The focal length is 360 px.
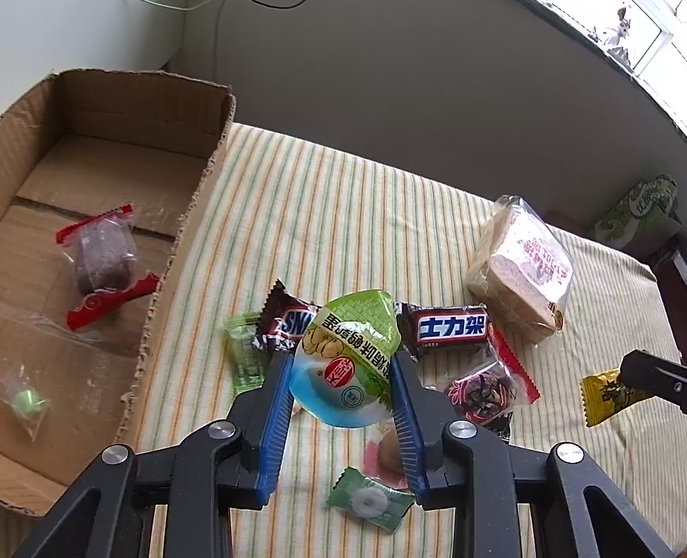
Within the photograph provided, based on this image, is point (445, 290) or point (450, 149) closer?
point (445, 290)

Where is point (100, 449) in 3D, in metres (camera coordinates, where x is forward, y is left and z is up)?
(0.133, 0.119, -0.085)

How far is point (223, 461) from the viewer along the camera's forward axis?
0.070m

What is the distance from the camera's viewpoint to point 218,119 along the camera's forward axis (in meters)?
0.226

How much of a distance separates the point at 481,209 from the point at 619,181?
28.15 inches

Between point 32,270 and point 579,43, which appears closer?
point 32,270

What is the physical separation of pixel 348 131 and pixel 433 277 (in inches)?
20.72

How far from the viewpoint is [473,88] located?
0.584 m

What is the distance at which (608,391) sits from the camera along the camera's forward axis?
0.135 m

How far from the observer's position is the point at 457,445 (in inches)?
2.87

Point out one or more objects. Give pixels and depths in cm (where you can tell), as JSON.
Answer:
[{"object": "red-ended plum packet", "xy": [103, 260], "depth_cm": 15.1}, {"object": "cardboard box", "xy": [185, 225], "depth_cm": 14.7}, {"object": "small green candy", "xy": [26, 401]}, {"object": "green mint", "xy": [370, 504], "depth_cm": 16.1}, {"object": "green-lidded jelly cup", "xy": [346, 366], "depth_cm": 10.3}]

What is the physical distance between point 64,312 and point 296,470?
0.155 metres

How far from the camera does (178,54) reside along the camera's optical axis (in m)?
0.545

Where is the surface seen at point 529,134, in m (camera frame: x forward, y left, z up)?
(0.651, -0.397, 0.304)

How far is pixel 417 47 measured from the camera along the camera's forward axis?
529 mm

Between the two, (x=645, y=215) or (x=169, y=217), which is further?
(x=645, y=215)

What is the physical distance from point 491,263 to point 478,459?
0.636 ft

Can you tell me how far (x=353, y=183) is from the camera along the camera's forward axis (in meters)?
0.286
